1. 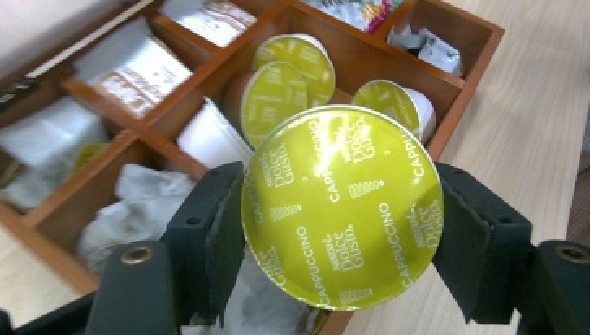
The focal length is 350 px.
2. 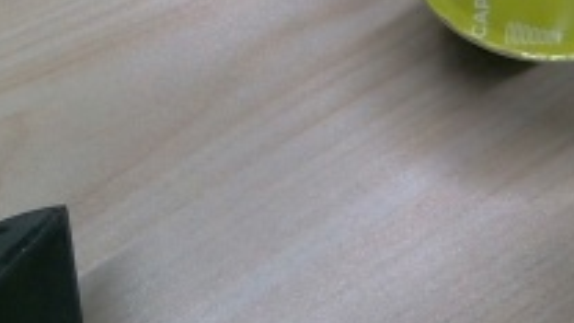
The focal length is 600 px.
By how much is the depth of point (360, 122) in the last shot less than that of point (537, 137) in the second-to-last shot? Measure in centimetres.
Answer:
12.3 centimeters
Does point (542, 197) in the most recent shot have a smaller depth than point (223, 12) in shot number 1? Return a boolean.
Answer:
true
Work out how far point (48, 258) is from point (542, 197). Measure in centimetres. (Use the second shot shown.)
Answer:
9.1 centimeters
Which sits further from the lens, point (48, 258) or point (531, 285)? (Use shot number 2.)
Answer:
point (531, 285)
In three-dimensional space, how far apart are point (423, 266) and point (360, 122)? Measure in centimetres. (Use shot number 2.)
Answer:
3.3 centimeters
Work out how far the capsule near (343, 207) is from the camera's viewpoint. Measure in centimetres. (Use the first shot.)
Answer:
8.0 centimeters
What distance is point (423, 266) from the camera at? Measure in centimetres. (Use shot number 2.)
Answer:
11.2 centimeters
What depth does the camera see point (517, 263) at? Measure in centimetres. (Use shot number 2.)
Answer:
11.2 centimeters
